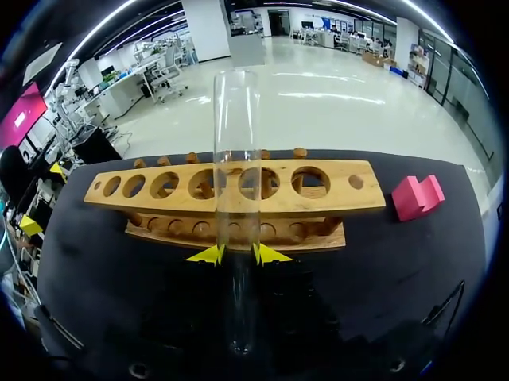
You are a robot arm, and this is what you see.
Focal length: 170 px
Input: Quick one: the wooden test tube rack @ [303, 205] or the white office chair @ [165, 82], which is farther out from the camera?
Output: The white office chair.
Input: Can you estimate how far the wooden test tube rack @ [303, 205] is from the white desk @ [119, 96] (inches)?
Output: 151.3 inches.
